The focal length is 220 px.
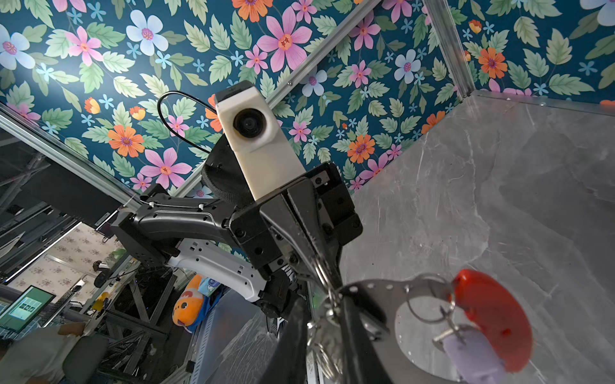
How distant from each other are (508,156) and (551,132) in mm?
82

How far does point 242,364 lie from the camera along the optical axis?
0.588m

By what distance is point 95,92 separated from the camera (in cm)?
55.9

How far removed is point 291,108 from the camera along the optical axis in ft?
2.184

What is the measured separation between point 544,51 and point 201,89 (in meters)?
0.821

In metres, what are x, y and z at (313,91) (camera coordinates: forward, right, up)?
(0.655, -0.026, 0.267)

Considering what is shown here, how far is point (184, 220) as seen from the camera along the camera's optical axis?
317 millimetres

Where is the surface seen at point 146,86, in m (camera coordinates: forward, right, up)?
(0.573, -0.471, 0.247)

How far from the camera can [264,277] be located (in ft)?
0.643

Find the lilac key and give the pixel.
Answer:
[472, 359]

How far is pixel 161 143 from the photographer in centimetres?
63.6

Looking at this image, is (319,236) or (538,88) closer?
(319,236)

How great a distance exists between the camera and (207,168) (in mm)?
229

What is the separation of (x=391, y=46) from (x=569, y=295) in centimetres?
64.5

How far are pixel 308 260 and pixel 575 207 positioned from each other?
0.465 m

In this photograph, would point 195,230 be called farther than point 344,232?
Yes

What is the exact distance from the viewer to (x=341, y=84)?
2.166 feet

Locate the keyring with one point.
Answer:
[375, 289]

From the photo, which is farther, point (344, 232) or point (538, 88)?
point (538, 88)
